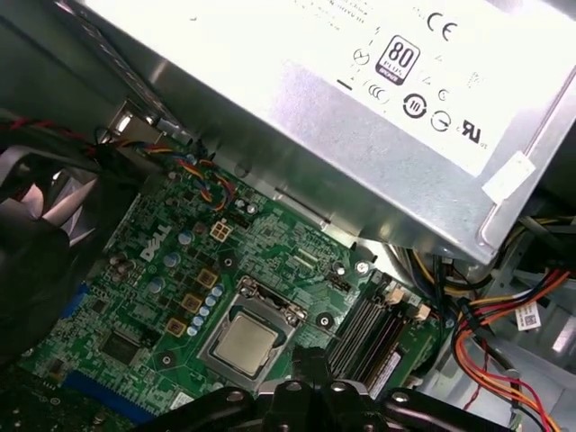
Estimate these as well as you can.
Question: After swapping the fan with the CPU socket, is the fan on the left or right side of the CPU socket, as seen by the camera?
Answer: right

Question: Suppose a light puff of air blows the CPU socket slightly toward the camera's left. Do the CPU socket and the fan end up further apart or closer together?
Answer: closer together

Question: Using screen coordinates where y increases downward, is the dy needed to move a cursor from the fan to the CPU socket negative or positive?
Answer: positive

